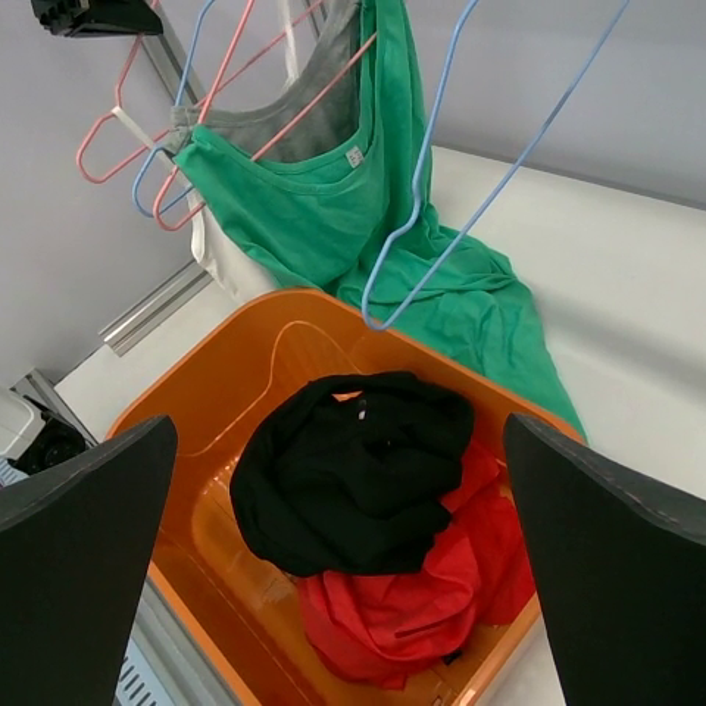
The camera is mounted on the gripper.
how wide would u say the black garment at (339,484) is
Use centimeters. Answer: Maybe 17.3 cm.
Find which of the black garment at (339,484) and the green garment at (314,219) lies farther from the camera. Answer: I think the green garment.
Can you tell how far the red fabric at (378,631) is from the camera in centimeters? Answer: 40.9 cm, roughly.
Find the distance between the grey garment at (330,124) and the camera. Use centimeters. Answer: About 58.7 cm from the camera.
